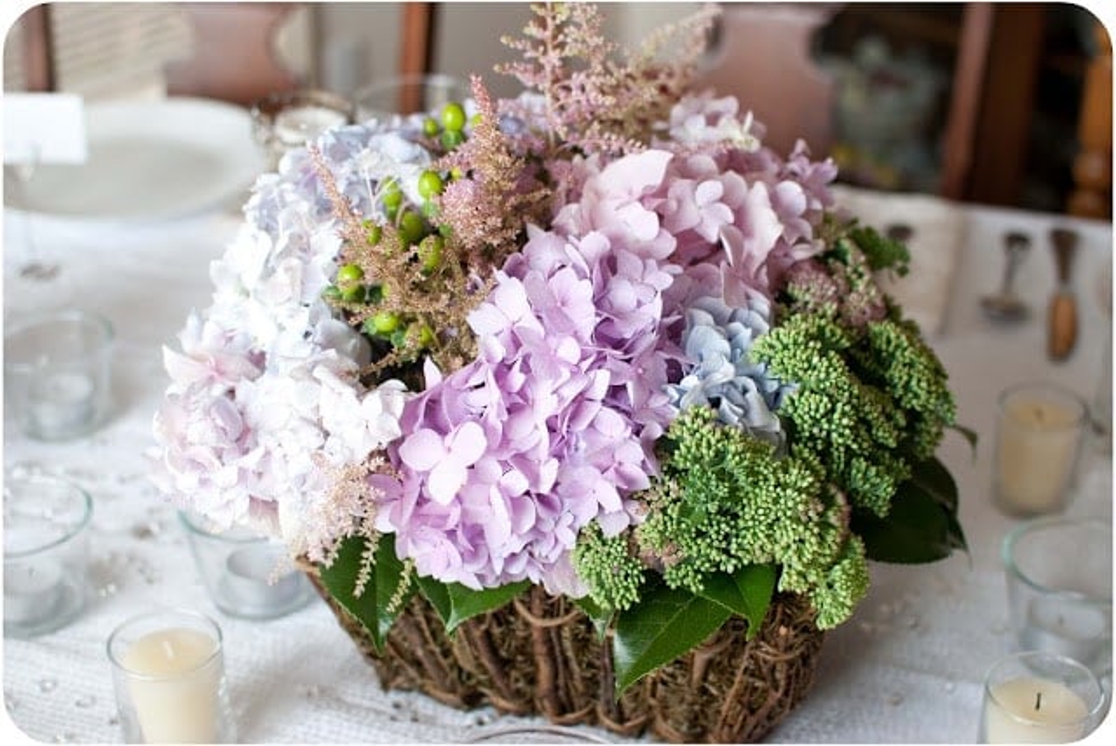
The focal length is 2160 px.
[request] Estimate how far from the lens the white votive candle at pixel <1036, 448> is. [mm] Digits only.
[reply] 1102
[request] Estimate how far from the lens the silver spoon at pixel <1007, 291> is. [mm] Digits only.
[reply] 1313
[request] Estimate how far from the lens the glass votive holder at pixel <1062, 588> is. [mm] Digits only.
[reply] 1045
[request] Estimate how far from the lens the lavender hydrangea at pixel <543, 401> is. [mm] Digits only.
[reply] 843
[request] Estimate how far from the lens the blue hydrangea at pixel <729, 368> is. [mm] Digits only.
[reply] 868
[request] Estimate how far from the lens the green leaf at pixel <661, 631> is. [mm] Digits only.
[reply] 868
